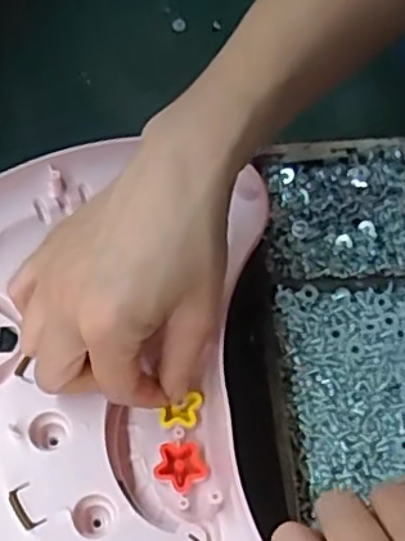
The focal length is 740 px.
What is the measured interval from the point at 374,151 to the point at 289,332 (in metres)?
0.142

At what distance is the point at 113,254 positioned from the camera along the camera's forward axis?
335mm

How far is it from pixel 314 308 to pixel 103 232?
0.141m

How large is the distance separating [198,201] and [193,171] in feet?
0.043

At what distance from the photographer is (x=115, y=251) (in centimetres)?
33.5

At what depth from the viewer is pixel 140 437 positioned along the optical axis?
1.301ft

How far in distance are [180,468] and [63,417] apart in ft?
0.219

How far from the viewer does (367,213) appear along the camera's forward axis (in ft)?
1.518

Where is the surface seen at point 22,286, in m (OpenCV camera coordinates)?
(-0.093, 0.008, 0.375)

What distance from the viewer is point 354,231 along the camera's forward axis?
452 mm

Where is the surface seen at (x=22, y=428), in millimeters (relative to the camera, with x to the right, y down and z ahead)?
(-93, 81, 373)

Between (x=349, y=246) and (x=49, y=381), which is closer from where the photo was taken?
(x=49, y=381)

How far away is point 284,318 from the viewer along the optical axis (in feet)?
1.373

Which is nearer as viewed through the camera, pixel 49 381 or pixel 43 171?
pixel 49 381

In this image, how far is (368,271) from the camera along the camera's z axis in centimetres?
43.4

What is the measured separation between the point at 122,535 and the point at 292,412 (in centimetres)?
10.8

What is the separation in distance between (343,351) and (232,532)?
0.124 metres

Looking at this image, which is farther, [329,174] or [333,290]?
[329,174]

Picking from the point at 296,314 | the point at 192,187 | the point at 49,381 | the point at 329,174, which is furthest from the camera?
the point at 329,174

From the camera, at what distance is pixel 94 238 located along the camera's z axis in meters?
0.345

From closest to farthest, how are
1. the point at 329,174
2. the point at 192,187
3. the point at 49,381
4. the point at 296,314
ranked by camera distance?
1. the point at 192,187
2. the point at 49,381
3. the point at 296,314
4. the point at 329,174

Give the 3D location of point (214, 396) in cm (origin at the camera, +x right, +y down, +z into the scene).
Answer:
(0.6, 6.9, 40.8)

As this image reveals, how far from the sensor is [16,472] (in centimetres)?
36.4
